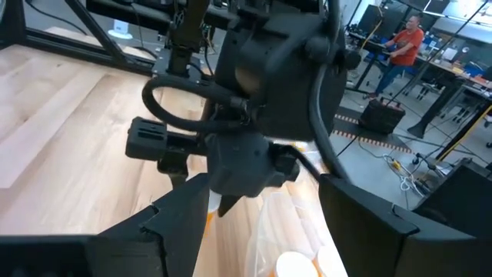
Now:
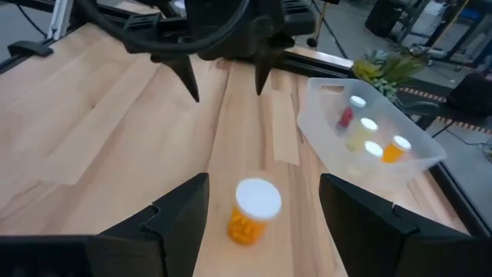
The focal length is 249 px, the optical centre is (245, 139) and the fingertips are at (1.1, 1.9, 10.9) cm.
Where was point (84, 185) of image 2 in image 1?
[17, 189]
